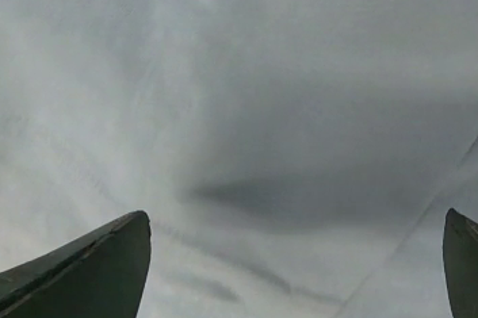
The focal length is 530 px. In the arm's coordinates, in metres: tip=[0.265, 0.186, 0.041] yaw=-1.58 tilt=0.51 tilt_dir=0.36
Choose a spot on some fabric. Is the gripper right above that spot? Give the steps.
Fabric: at (294, 49)
Spot straight below the gripper: (316, 181)
Error right in the image: about -0.006 m
Error up in the image: about 0.044 m
Image right, in the arm's axes = (cos(yaw), sin(yaw)) = (cos(-1.58), sin(-1.58)) = (-0.009, -1.000)
Image up, in the arm's axes = (-sin(yaw), cos(yaw)) = (1.000, -0.009)
Move = error right * image right + error up * image up = -0.006 * (-0.009, -1.000) + 0.044 * (1.000, -0.009) = (0.044, 0.006) m
Goal = tip + move = (0.265, 0.186) + (0.044, 0.006) = (0.309, 0.192) m
Distance to move = sqrt(0.044^2 + 0.006^2) = 0.044 m
Lined up (within 0.02 m)? 0.044 >= 0.02, so no
